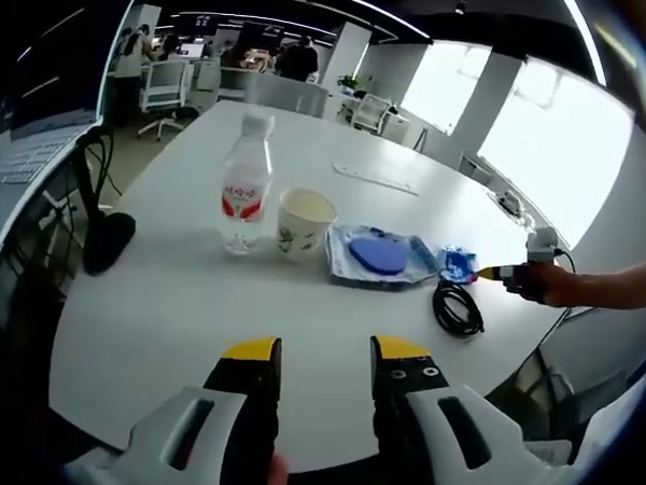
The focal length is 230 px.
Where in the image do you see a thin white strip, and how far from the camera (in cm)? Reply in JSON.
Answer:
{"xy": [374, 178], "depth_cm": 61.7}

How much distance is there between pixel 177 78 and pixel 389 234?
262.4cm

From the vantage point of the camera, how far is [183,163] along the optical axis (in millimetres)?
391

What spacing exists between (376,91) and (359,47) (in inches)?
51.53

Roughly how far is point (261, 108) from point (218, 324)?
971 mm

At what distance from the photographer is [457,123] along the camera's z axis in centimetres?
256.3

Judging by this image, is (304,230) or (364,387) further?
(304,230)

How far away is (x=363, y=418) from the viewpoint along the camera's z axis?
0.18 m

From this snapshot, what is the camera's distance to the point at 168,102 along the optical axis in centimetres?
162.6

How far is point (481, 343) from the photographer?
29.3cm

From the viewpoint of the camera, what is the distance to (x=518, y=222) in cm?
114.7

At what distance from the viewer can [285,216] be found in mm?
257

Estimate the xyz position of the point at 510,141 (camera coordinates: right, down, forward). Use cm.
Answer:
(227.8, -121.3, 184.8)

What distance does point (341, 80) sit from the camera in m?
3.01

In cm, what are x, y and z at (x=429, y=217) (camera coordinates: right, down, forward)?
(28.5, -6.7, 56.3)

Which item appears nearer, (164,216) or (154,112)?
(164,216)

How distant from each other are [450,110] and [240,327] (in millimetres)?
3862

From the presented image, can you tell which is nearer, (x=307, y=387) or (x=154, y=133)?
(x=307, y=387)
